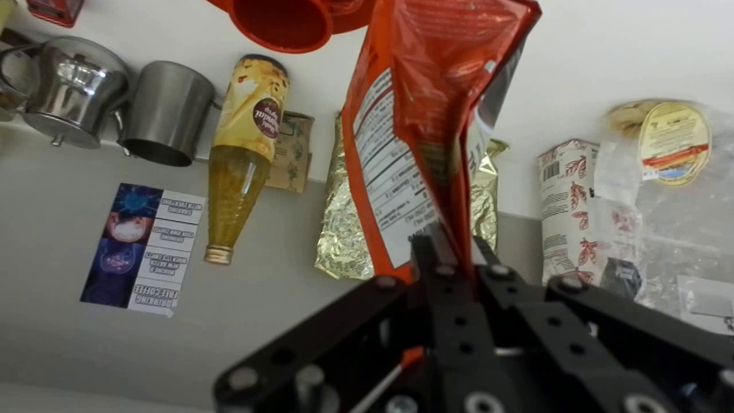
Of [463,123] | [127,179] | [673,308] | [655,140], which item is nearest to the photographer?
[463,123]

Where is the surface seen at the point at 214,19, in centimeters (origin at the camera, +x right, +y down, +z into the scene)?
(-18.2, -22.6, 50.4)

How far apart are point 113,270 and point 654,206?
0.762m

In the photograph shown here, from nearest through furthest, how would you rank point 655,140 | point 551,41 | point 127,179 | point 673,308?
point 551,41 < point 655,140 < point 673,308 < point 127,179

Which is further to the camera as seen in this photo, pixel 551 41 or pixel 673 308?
pixel 673 308

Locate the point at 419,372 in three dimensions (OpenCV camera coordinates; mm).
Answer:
(12, 36, 91)

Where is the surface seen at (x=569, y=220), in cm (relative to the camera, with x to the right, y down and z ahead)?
(29.7, 1.8, 61.5)

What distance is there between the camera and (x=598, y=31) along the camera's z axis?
43.7 cm

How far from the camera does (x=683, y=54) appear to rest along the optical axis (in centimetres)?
45.0

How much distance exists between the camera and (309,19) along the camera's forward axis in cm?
38.7

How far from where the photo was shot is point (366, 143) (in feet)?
0.566

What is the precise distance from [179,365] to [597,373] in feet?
2.070

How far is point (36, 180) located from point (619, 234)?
2.780 ft

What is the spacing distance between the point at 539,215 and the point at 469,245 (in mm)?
636

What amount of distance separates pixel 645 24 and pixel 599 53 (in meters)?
0.051

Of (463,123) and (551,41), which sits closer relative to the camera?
(463,123)

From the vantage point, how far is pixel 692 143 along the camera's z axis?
0.514 m

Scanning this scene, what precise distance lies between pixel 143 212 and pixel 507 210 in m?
0.585

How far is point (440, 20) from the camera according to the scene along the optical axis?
0.490 feet

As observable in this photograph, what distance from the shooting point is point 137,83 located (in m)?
0.614

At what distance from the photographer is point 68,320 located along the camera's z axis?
0.592 metres

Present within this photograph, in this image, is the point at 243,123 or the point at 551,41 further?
the point at 243,123

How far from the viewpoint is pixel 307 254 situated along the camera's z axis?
658 mm
